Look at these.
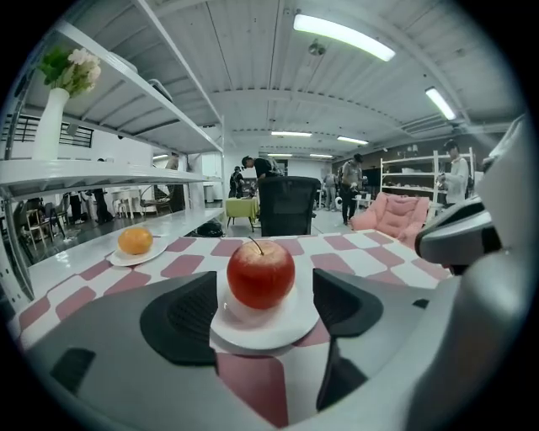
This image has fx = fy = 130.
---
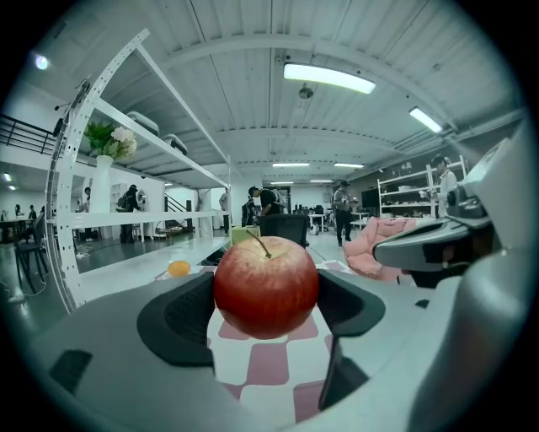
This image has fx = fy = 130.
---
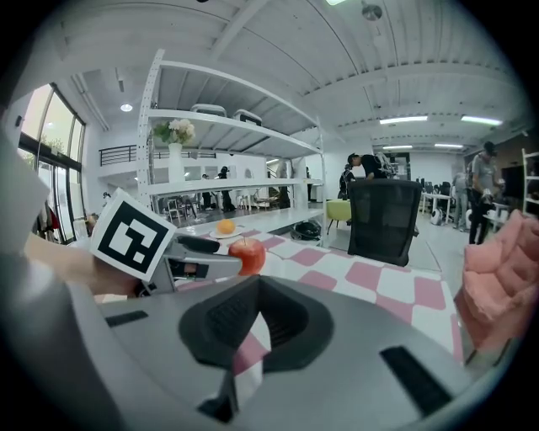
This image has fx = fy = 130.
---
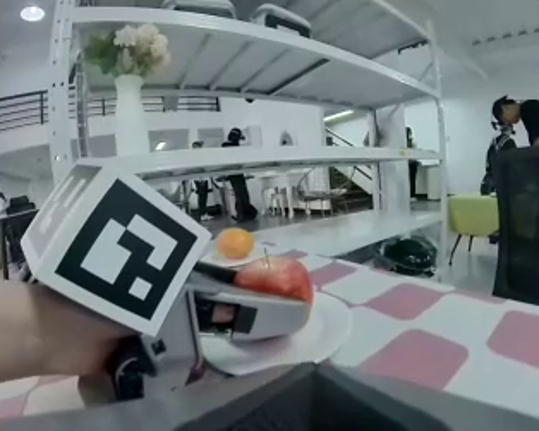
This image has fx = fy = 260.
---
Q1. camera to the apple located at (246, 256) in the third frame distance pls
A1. 0.23 m

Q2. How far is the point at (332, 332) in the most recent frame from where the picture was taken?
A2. 0.22 m

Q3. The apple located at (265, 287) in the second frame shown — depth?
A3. 0.06 m

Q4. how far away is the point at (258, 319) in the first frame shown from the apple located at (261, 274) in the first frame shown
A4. 0.06 m

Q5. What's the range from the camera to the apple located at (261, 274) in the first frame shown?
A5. 0.12 m

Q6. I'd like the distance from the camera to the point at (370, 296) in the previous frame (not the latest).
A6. 0.15 m

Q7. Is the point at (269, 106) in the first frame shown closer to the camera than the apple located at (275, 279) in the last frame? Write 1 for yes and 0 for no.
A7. 0

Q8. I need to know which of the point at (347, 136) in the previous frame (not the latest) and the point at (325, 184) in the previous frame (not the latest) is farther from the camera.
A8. the point at (347, 136) in the previous frame (not the latest)

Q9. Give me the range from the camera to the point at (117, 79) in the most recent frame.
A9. 0.68 m

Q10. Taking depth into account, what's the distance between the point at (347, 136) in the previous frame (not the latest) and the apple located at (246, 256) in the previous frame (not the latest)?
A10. 5.55 m

